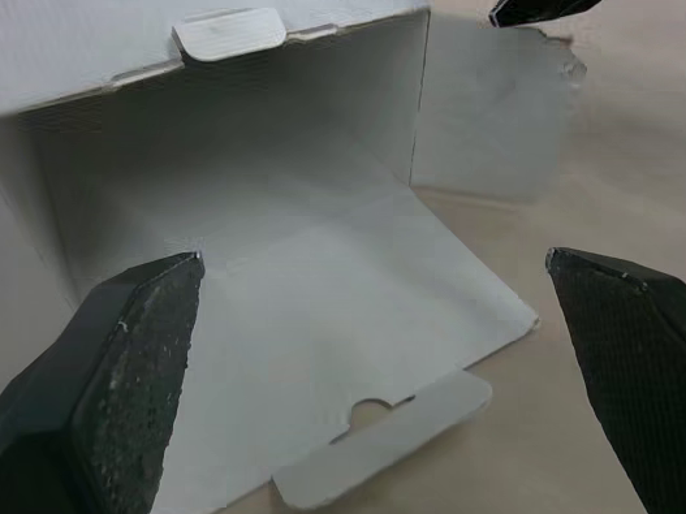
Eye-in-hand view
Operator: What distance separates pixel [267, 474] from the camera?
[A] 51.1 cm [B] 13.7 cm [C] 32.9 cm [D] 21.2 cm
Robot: [B] 13.7 cm
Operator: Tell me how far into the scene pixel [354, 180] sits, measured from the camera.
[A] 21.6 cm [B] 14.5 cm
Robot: [A] 21.6 cm
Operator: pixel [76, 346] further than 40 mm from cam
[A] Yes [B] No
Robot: [A] Yes
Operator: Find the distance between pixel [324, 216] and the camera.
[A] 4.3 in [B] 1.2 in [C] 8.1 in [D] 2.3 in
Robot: [C] 8.1 in
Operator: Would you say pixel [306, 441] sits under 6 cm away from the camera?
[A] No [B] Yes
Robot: [A] No
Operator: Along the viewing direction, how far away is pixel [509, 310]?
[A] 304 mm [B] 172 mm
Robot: [B] 172 mm
